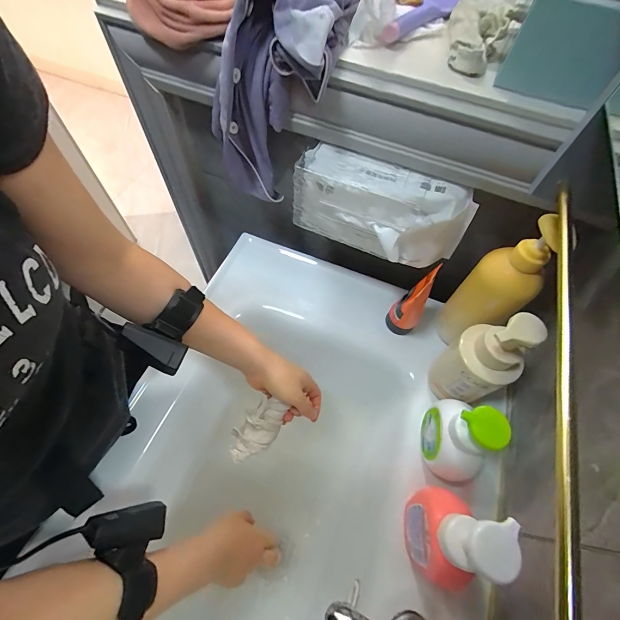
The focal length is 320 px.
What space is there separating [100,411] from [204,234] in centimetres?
47.6

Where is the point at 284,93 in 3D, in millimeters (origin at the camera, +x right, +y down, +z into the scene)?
(-31, -269, 395)

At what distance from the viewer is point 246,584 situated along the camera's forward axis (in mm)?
470

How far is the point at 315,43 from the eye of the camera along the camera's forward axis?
322 mm

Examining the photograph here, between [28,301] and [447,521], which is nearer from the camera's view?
[28,301]

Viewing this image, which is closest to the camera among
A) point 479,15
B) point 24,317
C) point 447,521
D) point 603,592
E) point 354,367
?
point 24,317

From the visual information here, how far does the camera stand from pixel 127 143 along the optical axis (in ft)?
6.55

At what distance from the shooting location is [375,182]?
410mm

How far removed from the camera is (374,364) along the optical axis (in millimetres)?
544

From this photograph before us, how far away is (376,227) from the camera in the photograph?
439 millimetres

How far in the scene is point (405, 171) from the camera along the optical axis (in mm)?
418

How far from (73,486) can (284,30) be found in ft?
1.72

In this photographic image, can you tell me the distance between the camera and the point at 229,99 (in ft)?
1.30

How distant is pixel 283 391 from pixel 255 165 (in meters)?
0.33

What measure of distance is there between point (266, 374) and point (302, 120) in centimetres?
33.4

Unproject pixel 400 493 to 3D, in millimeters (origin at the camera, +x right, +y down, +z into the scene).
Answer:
(126, 254, 451)

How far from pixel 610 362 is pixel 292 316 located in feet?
1.40

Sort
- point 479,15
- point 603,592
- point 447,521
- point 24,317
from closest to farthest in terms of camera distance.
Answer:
point 24,317, point 603,592, point 447,521, point 479,15

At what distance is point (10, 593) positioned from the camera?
9.39 inches

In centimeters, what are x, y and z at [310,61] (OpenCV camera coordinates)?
(0.1, -24.8, 31.7)

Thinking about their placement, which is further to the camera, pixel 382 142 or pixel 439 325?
pixel 439 325

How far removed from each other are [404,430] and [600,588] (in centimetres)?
26.0

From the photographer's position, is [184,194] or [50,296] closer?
[50,296]
